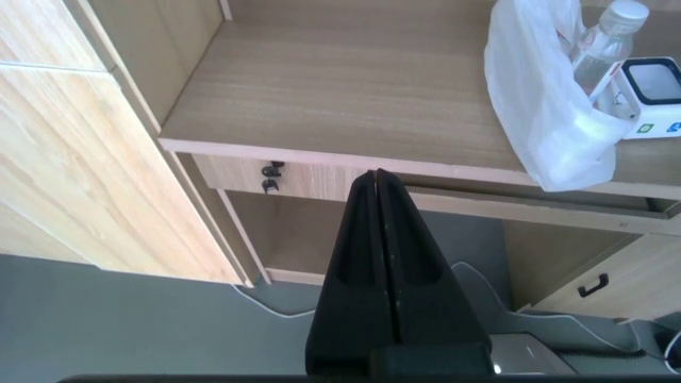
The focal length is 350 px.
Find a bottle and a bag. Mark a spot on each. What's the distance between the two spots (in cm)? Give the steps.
Bottle: at (603, 47), depth: about 39.4 cm
Bag: at (564, 136), depth: about 40.3 cm
Difference across the image: about 10.8 cm
Depth difference = 40.3 - 39.4 = 0.9 cm
Straight-line distance = sqrt(difference across the image^2 + depth difference^2) = sqrt(10.8^2 + 0.9^2) = 10.8 cm
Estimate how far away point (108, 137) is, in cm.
50.7
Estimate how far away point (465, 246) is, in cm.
117.6
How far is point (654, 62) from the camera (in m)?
0.521
